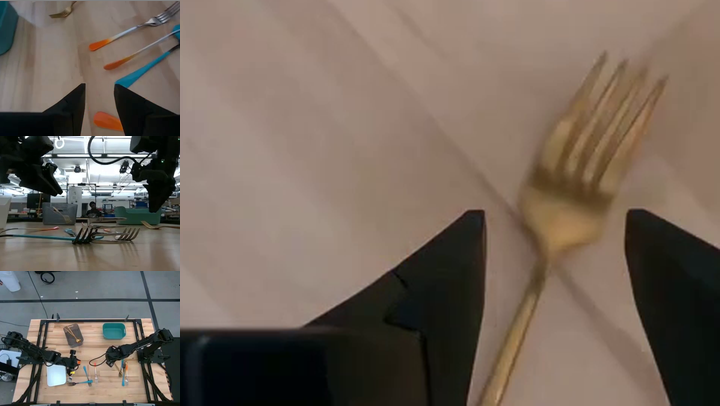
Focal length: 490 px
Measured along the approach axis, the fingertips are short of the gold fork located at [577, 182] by 0.042 meters.
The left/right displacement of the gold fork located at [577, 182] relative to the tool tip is 0.008 meters to the right.
